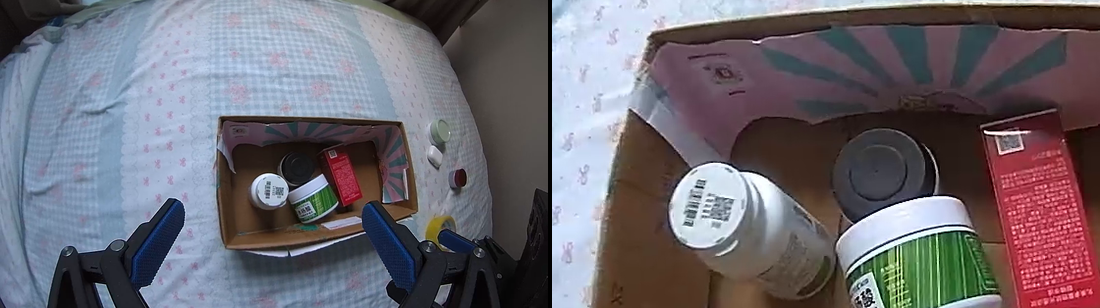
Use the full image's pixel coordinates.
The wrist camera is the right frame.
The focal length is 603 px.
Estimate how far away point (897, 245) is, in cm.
26.4
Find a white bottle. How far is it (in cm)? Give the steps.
Pixel: (755, 233)
Endpoints: (720, 274), (783, 192)
Size in pixels = sqrt((783 - 720)^2 + (274 - 192)^2) = 103 px
Real size: about 4.6 cm
Distance from the camera = focal length * real size / size in pixels = 603 * 4.6 / 103 = 26.9 cm
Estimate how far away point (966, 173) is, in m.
0.330
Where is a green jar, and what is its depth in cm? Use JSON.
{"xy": [922, 282], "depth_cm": 25.7}
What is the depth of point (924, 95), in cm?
32.2
